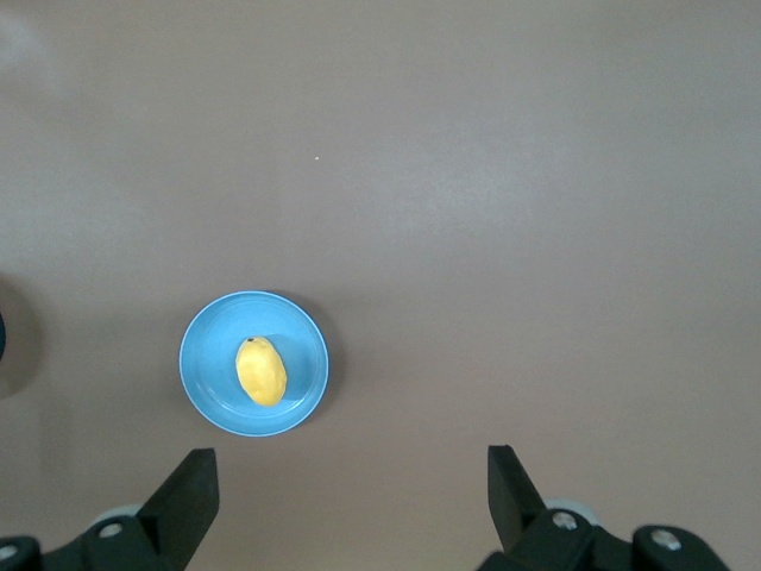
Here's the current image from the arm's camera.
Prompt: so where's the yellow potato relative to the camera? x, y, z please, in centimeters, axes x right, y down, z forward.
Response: -14.9, 11.2, 57.1

